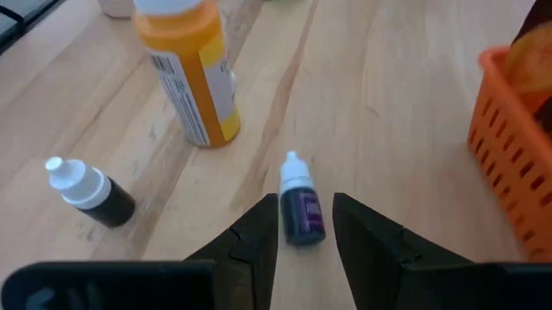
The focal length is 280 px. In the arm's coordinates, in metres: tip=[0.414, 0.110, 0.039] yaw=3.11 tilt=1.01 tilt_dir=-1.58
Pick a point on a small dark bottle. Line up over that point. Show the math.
Small dark bottle: pixel (301, 207)
Where the gripper would land: (302, 227)
Offset right in the picture ≈ 0.000 m
Offset up in the picture ≈ 0.010 m
Picture right, in the arm's axes = (cos(yaw), sin(yaw)) = (cos(3.11), sin(3.11)) = (-1.000, 0.032)
Picture up, in the arm's axes = (-sin(yaw), cos(yaw)) = (-0.032, -1.000)
Move = offset right × picture right + offset up × picture up = 0.000 × (-1.000, 0.032) + 0.010 × (-0.032, -1.000) = (0.000, -0.010) m
Goal = tip + move = (0.414, 0.110) + (0.000, -0.010) = (0.414, 0.100) m
Length of the move = √(0.000² + (-0.010)²) = 0.010 m
Lined up already (within 0.02 m)? 0.010 < 0.02, so yes
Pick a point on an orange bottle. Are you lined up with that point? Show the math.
Orange bottle: pixel (191, 73)
Where the gripper would land: (302, 227)
Offset right in the picture ≈ -0.048 m
Offset up in the picture ≈ 0.053 m
Picture right, in the arm's axes = (cos(yaw), sin(yaw)) = (cos(3.11), sin(3.11)) = (-1.000, 0.032)
Picture up, in the arm's axes = (-sin(yaw), cos(yaw)) = (-0.032, -1.000)
Move = offset right × picture right + offset up × picture up = -0.048 × (-1.000, 0.032) + 0.053 × (-0.032, -1.000) = (0.046, -0.055) m
Goal = tip + move = (0.414, 0.110) + (0.046, -0.055) = (0.460, 0.055) m
Length of the move = √(0.046² + (-0.055)²) = 0.072 m
Lined up (within 0.02 m)? 0.072 ≥ 0.02, so no
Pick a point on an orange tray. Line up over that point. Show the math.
Orange tray: pixel (517, 137)
Where the gripper would land: (302, 227)
Offset right in the picture ≈ 0.091 m
Offset up in the picture ≈ 0.026 m
Picture right, in the arm's axes = (cos(yaw), sin(yaw)) = (cos(3.11), sin(3.11)) = (-1.000, 0.032)
Picture up, in the arm's axes = (-sin(yaw), cos(yaw)) = (-0.032, -1.000)
Move = offset right × picture right + offset up × picture up = 0.091 × (-1.000, 0.032) + 0.026 × (-0.032, -1.000) = (-0.092, -0.023) m
Goal = tip + move = (0.414, 0.110) + (-0.092, -0.023) = (0.322, 0.087) m
Length of the move = √((-0.092)² + (-0.023)²) = 0.095 m
Lined up already (within 0.02 m)? 0.095 ≥ 0.02, so no
